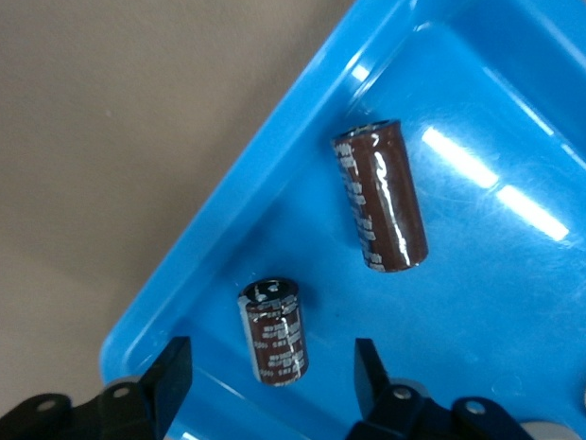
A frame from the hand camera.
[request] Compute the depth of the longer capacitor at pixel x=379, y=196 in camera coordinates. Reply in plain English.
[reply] Close to 14.5 cm.
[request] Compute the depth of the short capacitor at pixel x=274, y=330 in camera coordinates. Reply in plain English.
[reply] Close to 16.6 cm.
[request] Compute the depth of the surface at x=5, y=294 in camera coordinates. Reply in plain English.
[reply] Close to 20.7 cm.
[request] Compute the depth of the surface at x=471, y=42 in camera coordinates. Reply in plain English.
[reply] Close to 15.1 cm.
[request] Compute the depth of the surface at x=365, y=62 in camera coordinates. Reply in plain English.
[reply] Close to 13.6 cm.
